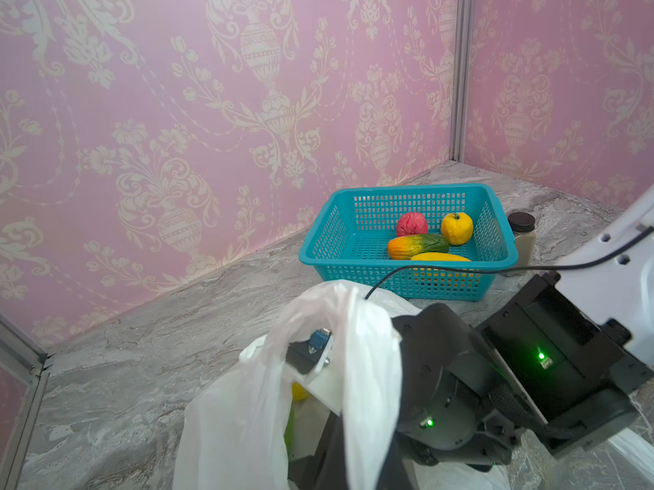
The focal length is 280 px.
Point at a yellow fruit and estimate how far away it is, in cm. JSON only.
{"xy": [458, 224], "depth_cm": 58.2}
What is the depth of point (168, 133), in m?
0.546
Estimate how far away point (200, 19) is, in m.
0.511
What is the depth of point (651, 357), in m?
0.159
